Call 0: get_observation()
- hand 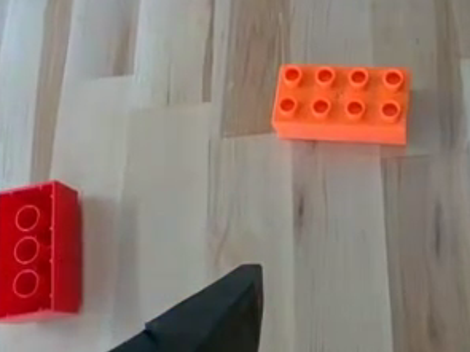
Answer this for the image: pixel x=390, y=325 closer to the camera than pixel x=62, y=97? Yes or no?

yes

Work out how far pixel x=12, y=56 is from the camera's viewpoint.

341 mm

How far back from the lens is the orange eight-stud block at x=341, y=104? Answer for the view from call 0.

240 mm

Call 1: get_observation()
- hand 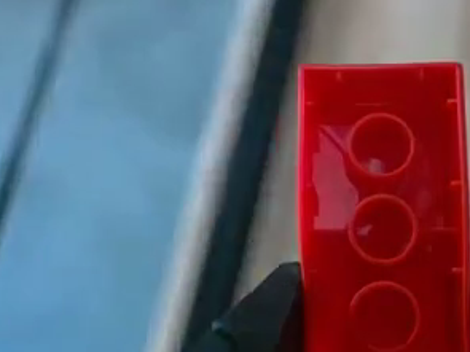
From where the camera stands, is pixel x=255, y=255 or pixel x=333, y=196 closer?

pixel x=333, y=196

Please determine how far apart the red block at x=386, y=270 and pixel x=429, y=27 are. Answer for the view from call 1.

200 mm

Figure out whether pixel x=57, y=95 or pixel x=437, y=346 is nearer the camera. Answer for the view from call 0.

pixel x=437, y=346

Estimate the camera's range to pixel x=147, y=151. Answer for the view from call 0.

289 mm

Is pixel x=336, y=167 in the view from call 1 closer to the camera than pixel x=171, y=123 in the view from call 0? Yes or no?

yes

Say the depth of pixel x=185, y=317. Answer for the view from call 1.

259 mm

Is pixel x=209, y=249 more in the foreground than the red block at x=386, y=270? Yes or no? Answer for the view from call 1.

no

